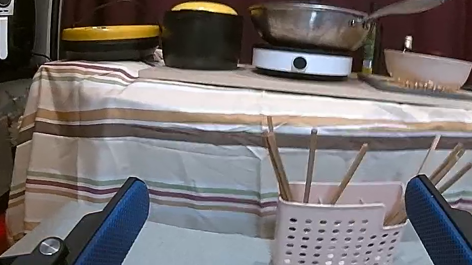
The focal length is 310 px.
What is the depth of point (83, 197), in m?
0.596
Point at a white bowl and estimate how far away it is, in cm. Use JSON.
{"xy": [447, 73], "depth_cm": 63.3}
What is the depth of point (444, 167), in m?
0.352
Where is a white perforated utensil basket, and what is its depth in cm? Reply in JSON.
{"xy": [343, 244], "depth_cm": 38.3}
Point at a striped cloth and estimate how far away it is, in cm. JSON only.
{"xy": [95, 127], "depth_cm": 60.6}
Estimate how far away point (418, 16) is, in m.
1.063
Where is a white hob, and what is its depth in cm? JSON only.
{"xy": [278, 61], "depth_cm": 70.4}
